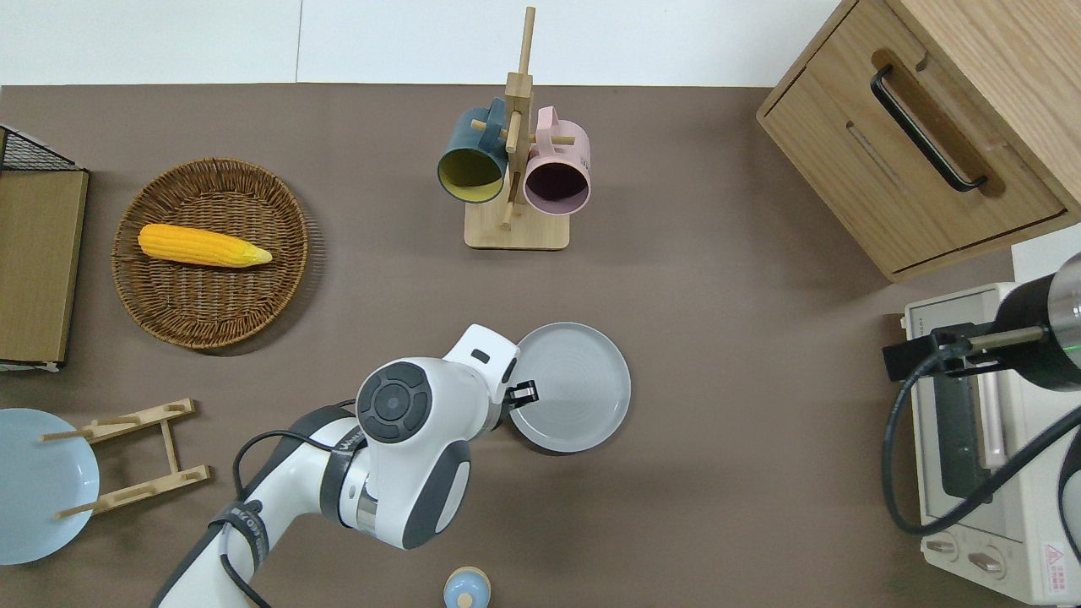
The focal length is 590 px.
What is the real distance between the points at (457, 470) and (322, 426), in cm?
14.0
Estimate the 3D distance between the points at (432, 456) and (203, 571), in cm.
18.8
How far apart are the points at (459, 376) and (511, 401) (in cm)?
18.4
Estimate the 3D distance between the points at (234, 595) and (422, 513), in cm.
15.3
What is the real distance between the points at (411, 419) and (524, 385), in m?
0.278
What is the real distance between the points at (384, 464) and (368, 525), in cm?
6.9
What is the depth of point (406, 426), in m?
0.492
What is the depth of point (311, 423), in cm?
56.3
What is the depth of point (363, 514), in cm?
52.5
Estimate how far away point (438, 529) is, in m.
0.548
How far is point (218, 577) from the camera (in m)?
0.434
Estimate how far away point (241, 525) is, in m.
0.480
